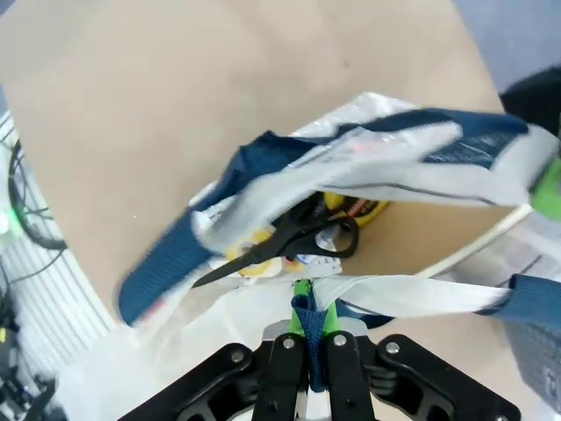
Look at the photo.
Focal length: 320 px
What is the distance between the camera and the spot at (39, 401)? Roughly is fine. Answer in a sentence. The spot at (39, 401) lies at roughly 422 mm from the camera.
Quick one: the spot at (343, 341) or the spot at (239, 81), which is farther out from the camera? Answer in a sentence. Seen from the camera, of the spot at (239, 81) and the spot at (343, 341) the further one is the spot at (239, 81).
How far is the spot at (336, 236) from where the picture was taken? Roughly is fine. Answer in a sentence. The spot at (336, 236) has a depth from the camera of 307 mm.
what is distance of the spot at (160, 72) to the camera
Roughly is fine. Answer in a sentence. From where the picture was taken, the spot at (160, 72) is about 311 mm away.
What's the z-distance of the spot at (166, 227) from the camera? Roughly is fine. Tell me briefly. The depth of the spot at (166, 227) is 349 mm.
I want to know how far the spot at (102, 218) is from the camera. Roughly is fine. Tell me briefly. The depth of the spot at (102, 218) is 341 mm.
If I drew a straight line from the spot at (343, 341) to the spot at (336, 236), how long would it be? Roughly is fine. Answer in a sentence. Taking depth into account, the spot at (343, 341) and the spot at (336, 236) are 212 mm apart.
